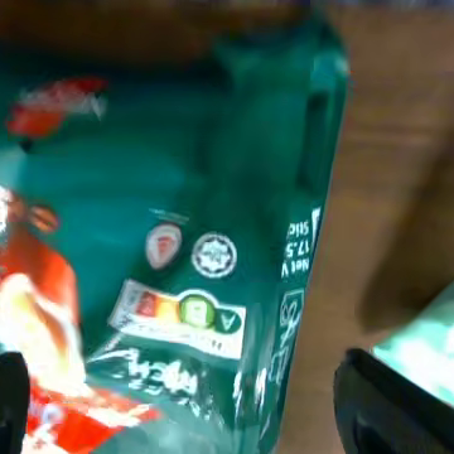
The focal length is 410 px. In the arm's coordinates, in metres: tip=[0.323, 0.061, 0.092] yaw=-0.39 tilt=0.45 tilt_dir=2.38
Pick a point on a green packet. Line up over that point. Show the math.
Green packet: pixel (95, 191)
Spot straight below the gripper: (228, 316)
Error right in the picture ≈ -0.051 m
Error up in the picture ≈ 0.031 m
Picture right, in the arm's axes = (cos(yaw), sin(yaw)) = (cos(-0.39), sin(-0.39)) = (0.925, -0.380)
Picture up, in the arm's axes = (-sin(yaw), cos(yaw)) = (0.380, 0.925)
Move = error right × picture right + error up × picture up = -0.051 × (0.925, -0.380) + 0.031 × (0.380, 0.925) = (-0.035, 0.048) m
Target = tip + move = (0.323, 0.061) + (-0.035, 0.048) = (0.288, 0.109) m
Length of the move = √((-0.035)² + 0.048²) = 0.059 m
Lined up already (within 0.02 m)? 0.059 ≥ 0.02, so no
